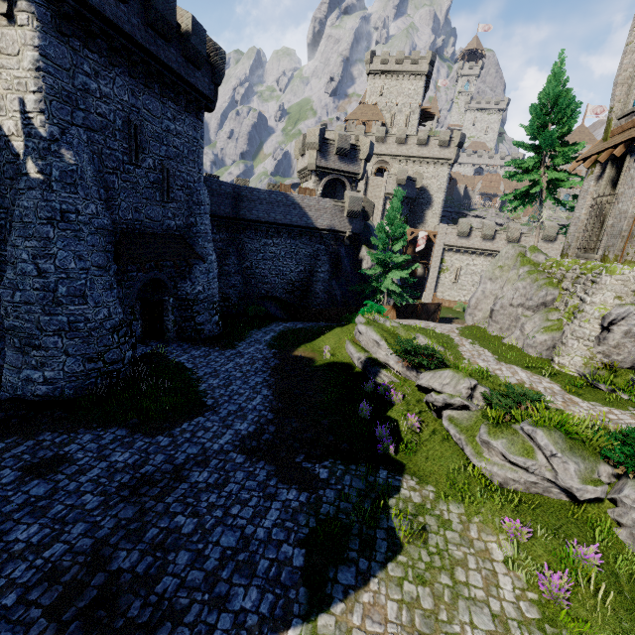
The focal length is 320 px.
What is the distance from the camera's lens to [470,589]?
22.7 feet

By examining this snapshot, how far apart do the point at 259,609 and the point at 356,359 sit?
1246 cm

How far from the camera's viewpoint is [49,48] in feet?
35.0

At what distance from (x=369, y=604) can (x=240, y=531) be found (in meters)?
3.22

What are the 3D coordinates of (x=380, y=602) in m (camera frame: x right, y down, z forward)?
(1.28, 5.82, 6.47)

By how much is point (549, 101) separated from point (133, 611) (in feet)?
107

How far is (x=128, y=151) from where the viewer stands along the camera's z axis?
14.4 metres

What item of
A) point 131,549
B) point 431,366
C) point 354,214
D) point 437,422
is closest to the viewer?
point 131,549

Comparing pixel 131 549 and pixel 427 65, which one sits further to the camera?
pixel 427 65

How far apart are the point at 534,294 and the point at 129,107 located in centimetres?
2288

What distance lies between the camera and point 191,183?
62.7 ft

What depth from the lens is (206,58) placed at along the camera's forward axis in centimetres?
1770

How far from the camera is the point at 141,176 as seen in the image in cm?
1534

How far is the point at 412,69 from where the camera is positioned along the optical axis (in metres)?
54.2

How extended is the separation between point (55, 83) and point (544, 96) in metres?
28.0

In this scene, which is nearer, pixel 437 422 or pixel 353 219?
pixel 437 422

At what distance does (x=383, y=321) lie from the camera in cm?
1916

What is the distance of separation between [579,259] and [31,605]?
24896 millimetres

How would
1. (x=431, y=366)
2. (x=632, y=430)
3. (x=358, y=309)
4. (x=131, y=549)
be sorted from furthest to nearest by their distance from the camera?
(x=358, y=309), (x=431, y=366), (x=632, y=430), (x=131, y=549)

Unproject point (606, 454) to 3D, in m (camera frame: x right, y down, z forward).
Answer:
(7.93, 3.77, 8.70)

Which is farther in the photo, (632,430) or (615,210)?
(615,210)

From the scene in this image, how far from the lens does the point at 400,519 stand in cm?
847

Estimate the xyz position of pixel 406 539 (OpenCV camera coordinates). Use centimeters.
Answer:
(218, 543, 778)
